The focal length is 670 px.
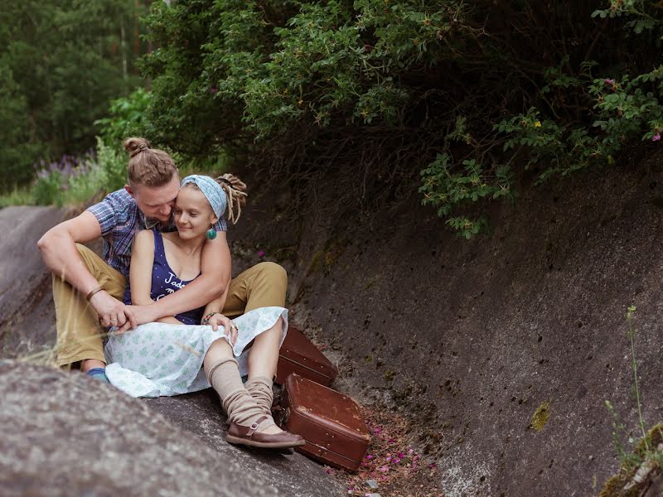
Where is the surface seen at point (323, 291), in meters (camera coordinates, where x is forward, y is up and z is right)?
(5.25, -0.33, -0.06)

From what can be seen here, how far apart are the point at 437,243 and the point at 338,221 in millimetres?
1253

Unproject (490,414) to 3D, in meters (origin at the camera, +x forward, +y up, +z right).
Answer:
(3.27, -0.81, 0.77)

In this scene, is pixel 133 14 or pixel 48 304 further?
pixel 133 14

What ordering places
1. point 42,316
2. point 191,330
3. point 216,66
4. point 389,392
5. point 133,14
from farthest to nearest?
point 133,14, point 42,316, point 216,66, point 389,392, point 191,330

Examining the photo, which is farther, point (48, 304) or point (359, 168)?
point (48, 304)

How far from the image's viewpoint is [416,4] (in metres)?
3.07

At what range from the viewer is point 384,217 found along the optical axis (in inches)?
188

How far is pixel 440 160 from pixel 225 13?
221cm

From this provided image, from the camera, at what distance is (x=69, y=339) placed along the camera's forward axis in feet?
11.4

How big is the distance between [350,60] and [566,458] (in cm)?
216

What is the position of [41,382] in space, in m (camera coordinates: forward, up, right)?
(2.14, -0.42, -0.91)

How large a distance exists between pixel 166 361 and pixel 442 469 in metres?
1.50

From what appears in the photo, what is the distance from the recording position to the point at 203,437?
3.09m

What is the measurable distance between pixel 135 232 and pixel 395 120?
165 cm

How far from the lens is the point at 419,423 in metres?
3.74

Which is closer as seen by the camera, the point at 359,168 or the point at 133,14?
the point at 359,168

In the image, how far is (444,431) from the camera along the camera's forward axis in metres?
3.53

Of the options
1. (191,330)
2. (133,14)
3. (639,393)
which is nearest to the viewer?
(639,393)

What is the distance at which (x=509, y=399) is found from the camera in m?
3.19

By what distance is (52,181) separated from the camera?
32.8 feet

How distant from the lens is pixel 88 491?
1.65 meters

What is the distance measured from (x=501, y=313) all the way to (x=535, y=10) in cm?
153
